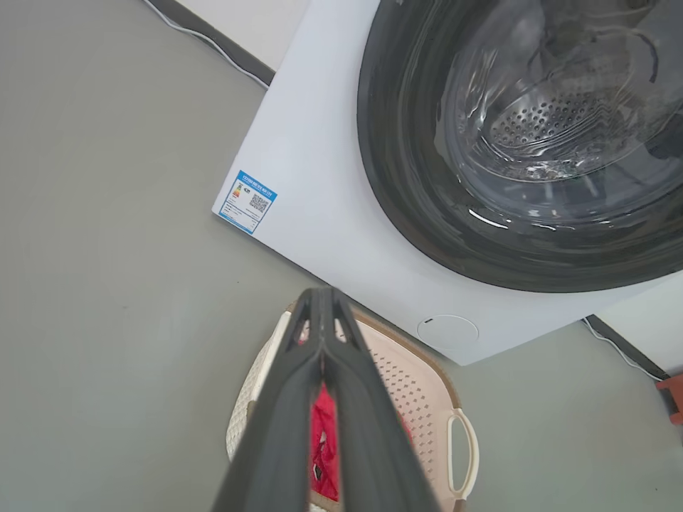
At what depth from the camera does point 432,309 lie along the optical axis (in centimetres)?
56.5

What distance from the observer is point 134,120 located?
21.11 inches

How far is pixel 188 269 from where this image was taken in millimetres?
464

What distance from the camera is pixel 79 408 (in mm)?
313

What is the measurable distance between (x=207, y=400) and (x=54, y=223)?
0.892ft

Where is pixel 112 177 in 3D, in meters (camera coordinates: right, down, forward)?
(-0.313, -0.107, 0.463)

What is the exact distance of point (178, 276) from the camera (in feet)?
1.48

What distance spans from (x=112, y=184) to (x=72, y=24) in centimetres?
33.3

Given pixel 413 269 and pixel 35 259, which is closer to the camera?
pixel 35 259

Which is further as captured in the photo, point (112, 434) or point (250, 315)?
point (250, 315)

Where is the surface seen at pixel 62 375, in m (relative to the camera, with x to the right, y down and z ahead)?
(-0.273, 0.117, 0.319)

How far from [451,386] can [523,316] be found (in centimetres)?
18.2

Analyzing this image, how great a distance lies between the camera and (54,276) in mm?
360

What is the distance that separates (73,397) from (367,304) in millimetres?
409

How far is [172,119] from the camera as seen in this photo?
0.59 meters

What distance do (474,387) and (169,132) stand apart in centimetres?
69.3

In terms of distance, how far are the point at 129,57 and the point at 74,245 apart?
1.324ft

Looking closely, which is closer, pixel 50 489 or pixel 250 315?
pixel 50 489

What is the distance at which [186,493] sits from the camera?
33.0 centimetres

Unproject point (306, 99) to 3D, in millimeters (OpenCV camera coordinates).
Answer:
(-39, -171, 388)

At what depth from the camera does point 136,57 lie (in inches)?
24.02
